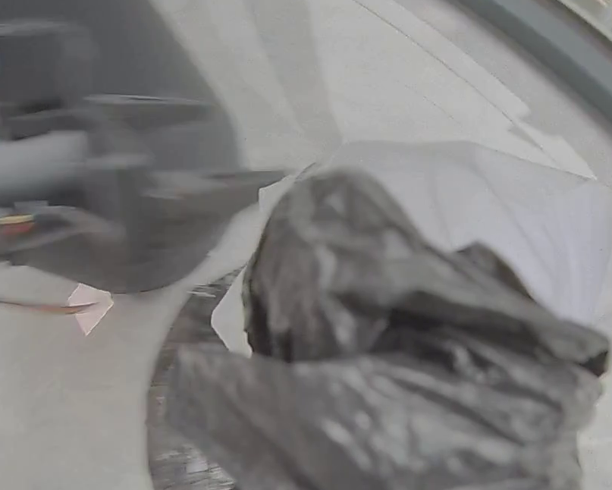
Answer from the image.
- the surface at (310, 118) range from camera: 59.8 cm.
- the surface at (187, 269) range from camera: 54.7 cm.
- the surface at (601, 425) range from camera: 36.4 cm.
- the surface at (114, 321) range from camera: 57.5 cm.
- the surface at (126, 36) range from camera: 30.8 cm.
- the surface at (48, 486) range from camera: 52.9 cm.
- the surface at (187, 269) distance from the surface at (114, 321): 15.0 cm.
